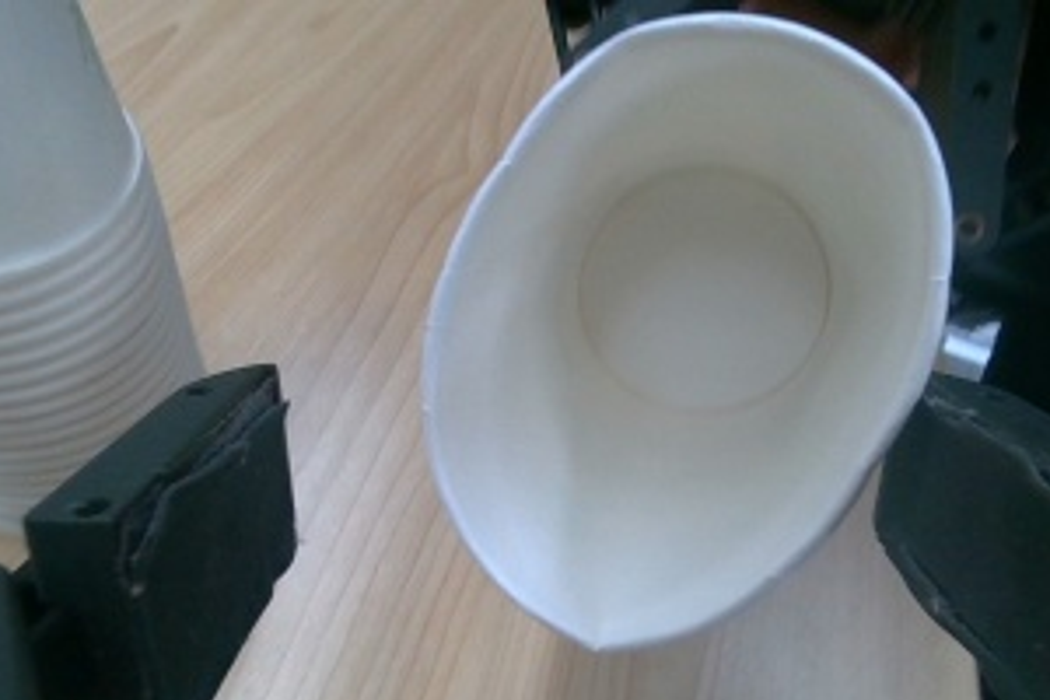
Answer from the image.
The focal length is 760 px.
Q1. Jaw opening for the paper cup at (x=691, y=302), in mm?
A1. Roughly 62 mm.

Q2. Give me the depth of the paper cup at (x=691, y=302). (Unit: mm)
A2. Roughly 127 mm.

